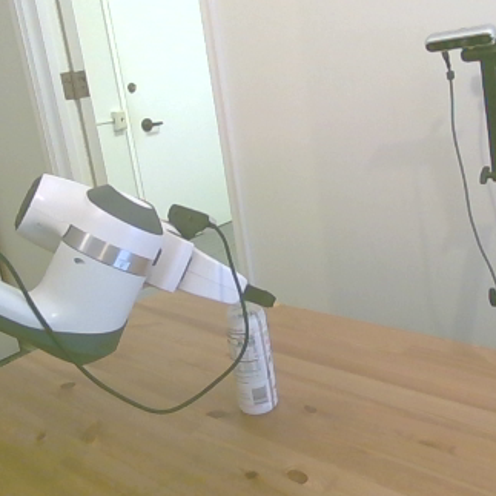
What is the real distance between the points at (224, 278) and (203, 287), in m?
0.028
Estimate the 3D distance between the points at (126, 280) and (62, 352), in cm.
9.2
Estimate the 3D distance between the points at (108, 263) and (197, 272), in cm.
12.9
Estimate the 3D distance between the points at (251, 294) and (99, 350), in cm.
25.4
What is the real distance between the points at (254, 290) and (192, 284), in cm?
13.8
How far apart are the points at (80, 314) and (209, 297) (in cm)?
16.1
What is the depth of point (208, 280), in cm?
70.0
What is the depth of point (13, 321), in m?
0.558
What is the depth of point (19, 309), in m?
0.559
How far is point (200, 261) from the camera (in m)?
0.699
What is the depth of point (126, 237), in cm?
59.8
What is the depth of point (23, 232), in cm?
65.5
